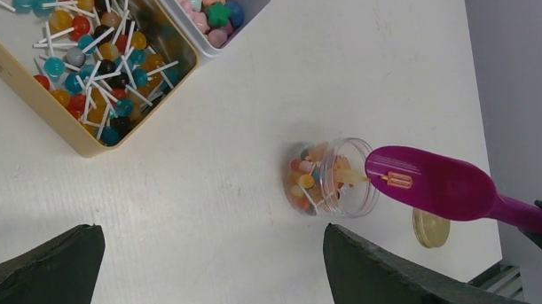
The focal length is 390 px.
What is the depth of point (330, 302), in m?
0.44
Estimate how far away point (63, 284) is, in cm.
11.3
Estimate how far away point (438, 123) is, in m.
0.60
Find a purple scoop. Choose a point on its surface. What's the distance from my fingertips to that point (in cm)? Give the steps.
Where the fingertips would meet: pixel (211, 234), depth ≈ 14.9 cm
Purple scoop: pixel (432, 182), depth ≈ 35.9 cm
Ahead = object depth - fingertip depth = 35.9 - 14.9 = 21.0 cm
Right of the fingertips ≈ 20.5 cm
Down from the fingertips ≈ -2.2 cm
Distance = √(ahead² + right² + down²) = √(21.0² + 20.5² + (-2.2)²) = 29.4 cm
